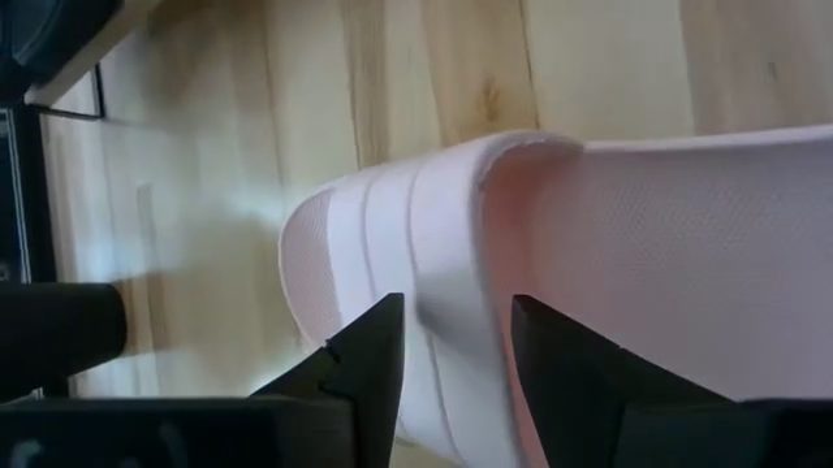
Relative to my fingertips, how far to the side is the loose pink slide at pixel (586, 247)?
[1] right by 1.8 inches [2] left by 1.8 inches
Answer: 1
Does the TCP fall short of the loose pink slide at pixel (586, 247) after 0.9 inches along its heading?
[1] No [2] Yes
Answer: 2
